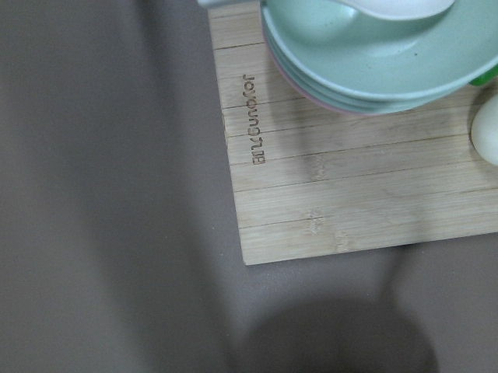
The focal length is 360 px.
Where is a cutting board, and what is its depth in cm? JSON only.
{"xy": [327, 183], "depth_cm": 29.2}
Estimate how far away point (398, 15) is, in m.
0.201
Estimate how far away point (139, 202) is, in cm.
31.1
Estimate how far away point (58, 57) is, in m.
0.292
